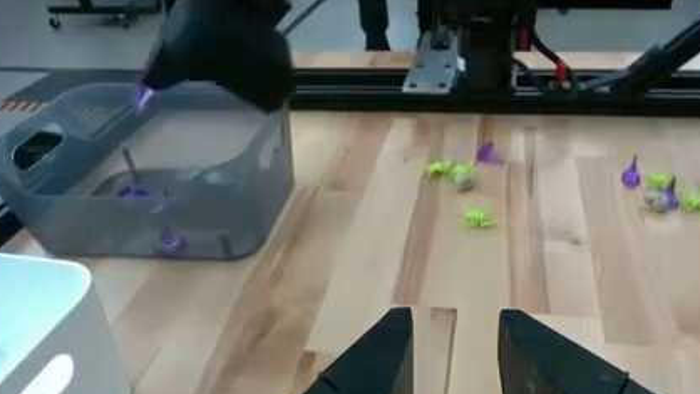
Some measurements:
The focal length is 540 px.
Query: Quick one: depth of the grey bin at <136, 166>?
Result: 52.4cm
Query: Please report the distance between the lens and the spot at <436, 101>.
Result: 55.7cm
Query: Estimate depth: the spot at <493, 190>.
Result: 43.4cm
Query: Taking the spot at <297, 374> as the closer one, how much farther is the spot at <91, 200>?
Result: 8.5cm
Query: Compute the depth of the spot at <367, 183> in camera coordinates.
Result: 46.3cm
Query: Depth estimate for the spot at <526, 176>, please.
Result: 44.5cm
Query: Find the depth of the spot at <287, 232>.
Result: 42.1cm
